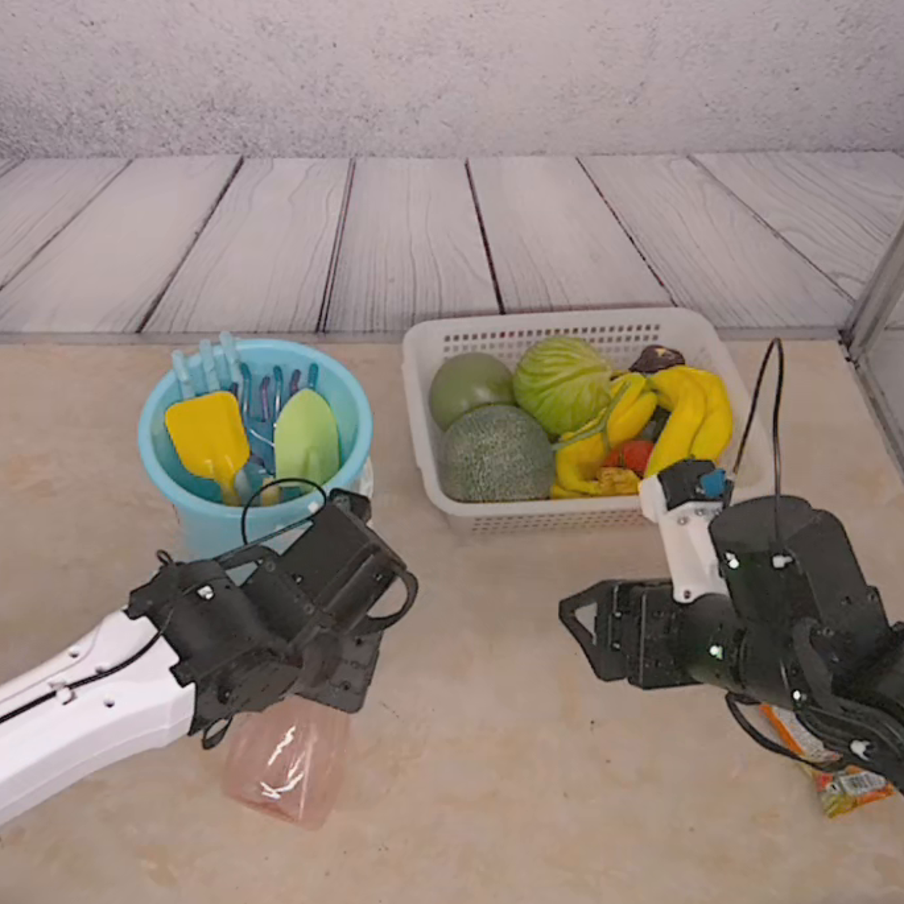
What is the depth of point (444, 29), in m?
0.973
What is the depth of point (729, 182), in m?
1.108
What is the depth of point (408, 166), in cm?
108.9
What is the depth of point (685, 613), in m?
0.639
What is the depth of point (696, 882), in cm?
82.7
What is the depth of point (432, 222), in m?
1.136
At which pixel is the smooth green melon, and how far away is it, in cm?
(462, 382), 109.0 cm
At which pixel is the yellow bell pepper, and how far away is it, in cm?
(582, 467), 104.0 cm
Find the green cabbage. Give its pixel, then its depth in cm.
(562, 384), 100.7 cm
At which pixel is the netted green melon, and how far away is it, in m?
(490, 452), 0.973 m
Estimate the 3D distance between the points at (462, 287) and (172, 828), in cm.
69.0
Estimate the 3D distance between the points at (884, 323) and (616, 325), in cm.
36.9
